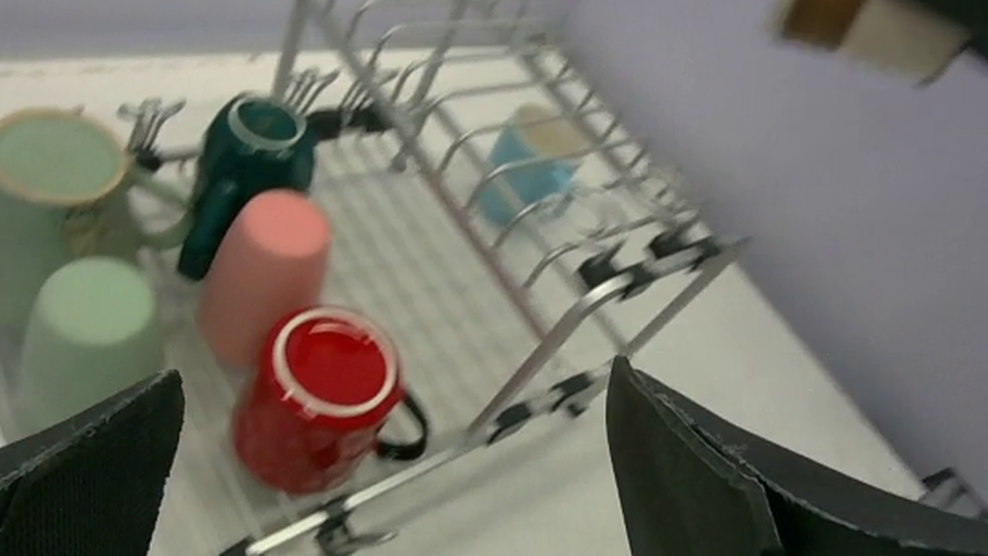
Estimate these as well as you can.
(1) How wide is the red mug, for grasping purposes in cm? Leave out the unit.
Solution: 10.5
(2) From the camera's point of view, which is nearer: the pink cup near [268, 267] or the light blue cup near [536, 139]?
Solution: pink cup
